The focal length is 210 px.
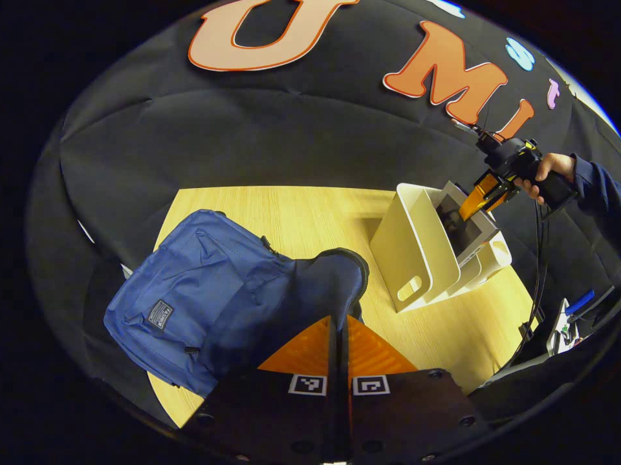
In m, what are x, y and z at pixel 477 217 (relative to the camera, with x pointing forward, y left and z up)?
(0.308, -0.323, 0.035)

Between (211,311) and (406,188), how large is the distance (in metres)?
0.47

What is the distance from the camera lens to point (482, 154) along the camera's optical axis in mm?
570

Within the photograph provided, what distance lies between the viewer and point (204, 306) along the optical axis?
0.878ft

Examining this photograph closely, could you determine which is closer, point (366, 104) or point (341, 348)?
point (341, 348)

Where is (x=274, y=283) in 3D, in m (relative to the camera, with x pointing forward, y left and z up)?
(0.313, 0.057, -0.090)

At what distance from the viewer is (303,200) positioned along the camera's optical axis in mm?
622

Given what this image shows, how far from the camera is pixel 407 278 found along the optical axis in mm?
373

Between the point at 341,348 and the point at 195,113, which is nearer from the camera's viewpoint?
the point at 341,348

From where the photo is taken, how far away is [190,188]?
0.57m

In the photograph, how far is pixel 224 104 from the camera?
14.11 inches

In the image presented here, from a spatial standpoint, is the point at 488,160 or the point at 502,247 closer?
the point at 488,160

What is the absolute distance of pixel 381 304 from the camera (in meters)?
0.41

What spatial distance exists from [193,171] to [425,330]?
30.15 inches

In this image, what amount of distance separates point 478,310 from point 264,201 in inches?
28.99

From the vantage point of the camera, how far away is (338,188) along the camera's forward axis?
27.45 inches

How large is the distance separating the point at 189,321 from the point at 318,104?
1.810 ft
